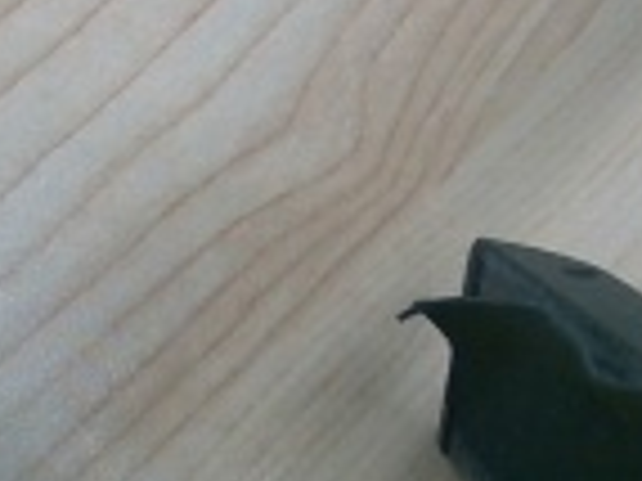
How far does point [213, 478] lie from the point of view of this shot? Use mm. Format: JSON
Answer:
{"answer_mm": 105}
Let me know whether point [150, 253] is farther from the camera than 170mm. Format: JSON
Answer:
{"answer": false}
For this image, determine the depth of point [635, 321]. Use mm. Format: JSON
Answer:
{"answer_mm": 85}
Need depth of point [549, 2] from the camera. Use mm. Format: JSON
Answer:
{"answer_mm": 152}
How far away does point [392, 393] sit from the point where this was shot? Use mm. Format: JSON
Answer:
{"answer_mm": 116}
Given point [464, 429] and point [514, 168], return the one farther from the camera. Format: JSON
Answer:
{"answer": "point [514, 168]"}
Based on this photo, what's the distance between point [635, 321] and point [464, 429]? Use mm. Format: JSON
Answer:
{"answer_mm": 30}
